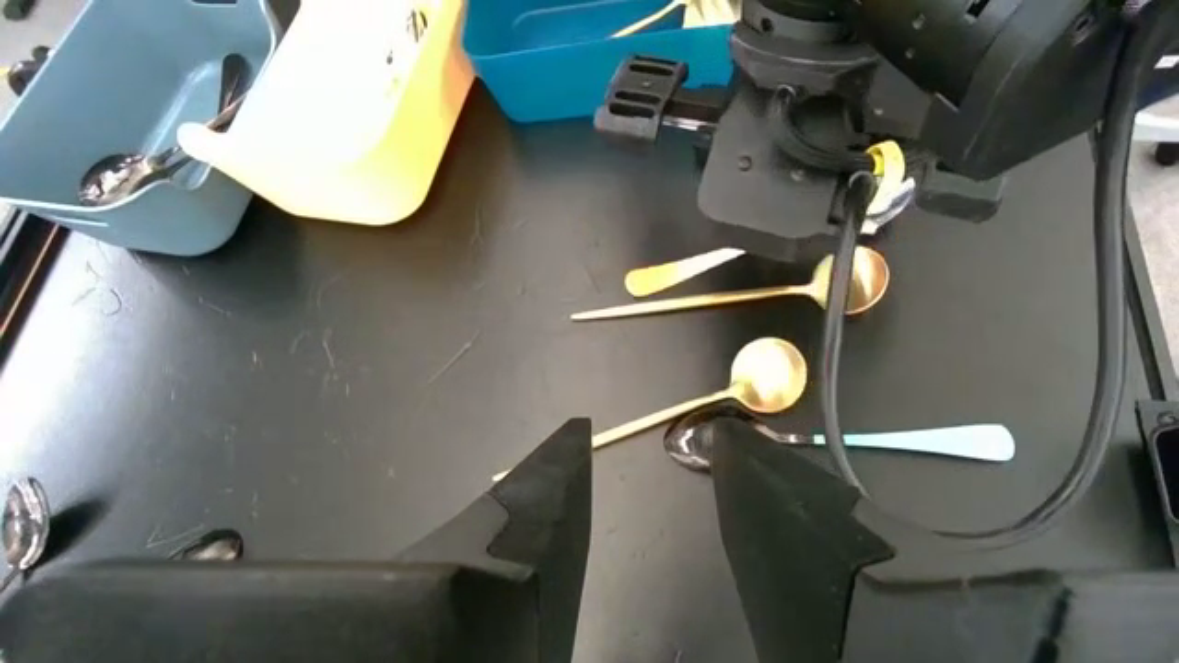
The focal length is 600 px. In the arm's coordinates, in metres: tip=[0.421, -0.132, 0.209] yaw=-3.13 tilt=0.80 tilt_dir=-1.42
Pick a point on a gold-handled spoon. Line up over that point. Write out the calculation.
Gold-handled spoon: pixel (870, 277)
Where the gripper would land: (675, 553)
Offset right in the image ≈ 0.112 m
Offset up in the image ≈ 0.135 m
Image right, in the arm's axes = (cos(yaw), sin(yaw)) = (cos(-3.13), sin(-3.13)) = (-1.000, -0.012)
Image up, in the arm's axes = (-sin(yaw), cos(yaw)) = (0.012, -1.000)
Move = offset right × image right + offset up × image up = 0.112 × (-1.000, -0.012) + 0.135 × (0.012, -1.000) = (-0.110, -0.136) m
Goal = tip + move = (0.421, -0.132) + (-0.110, -0.136) = (0.311, -0.268) m
Distance to move = √((-0.110)² + (-0.136)²) = 0.175 m
Lined up before the move (within 0.02 m)? 0.175 ≥ 0.02, so no
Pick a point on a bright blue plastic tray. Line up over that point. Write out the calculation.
Bright blue plastic tray: pixel (546, 54)
Where the gripper would land: (675, 553)
Offset right in the image ≈ -0.060 m
Offset up in the image ≈ 0.278 m
Image right, in the arm's axes = (cos(yaw), sin(yaw)) = (cos(-3.13), sin(-3.13)) = (-1.000, -0.012)
Image up, in the arm's axes = (-sin(yaw), cos(yaw)) = (0.012, -1.000)
Move = offset right × image right + offset up × image up = -0.060 × (-1.000, -0.012) + 0.278 × (0.012, -1.000) = (0.063, -0.277) m
Goal = tip + move = (0.421, -0.132) + (0.063, -0.277) = (0.484, -0.409) m
Distance to move = √(0.063² + (-0.277)²) = 0.284 m
Lined up before the move (within 0.02 m)? 0.284 ≥ 0.02, so no
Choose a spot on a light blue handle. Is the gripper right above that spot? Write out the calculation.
Light blue handle: pixel (980, 442)
Where the gripper would land: (675, 553)
Offset right in the image ≈ 0.151 m
Offset up in the image ≈ 0.047 m
Image right, in the arm's axes = (cos(yaw), sin(yaw)) = (cos(-3.13), sin(-3.13)) = (-1.000, -0.012)
Image up, in the arm's axes = (-sin(yaw), cos(yaw)) = (0.012, -1.000)
Move = offset right × image right + offset up × image up = 0.151 × (-1.000, -0.012) + 0.047 × (0.012, -1.000) = (-0.150, -0.049) m
Goal = tip + move = (0.421, -0.132) + (-0.150, -0.049) = (0.271, -0.181) m
Distance to move = √((-0.150)² + (-0.049)²) = 0.158 m
Lined up (within 0.02 m)? 0.158 ≥ 0.02, so no
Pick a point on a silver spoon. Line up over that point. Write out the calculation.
Silver spoon: pixel (26, 505)
Where the gripper would land: (675, 553)
Offset right in the image ≈ -0.375 m
Offset up in the image ≈ 0.029 m
Image right, in the arm's axes = (cos(yaw), sin(yaw)) = (cos(-3.13), sin(-3.13)) = (-1.000, -0.012)
Image up, in the arm's axes = (-sin(yaw), cos(yaw)) = (0.012, -1.000)
Move = offset right × image right + offset up × image up = -0.375 × (-1.000, -0.012) + 0.029 × (0.012, -1.000) = (0.375, -0.025) m
Goal = tip + move = (0.421, -0.132) + (0.375, -0.025) = (0.796, -0.157) m
Distance to move = √(0.375² + (-0.025)²) = 0.376 m
Lined up before the move (within 0.02 m)? 0.376 ≥ 0.02, so no
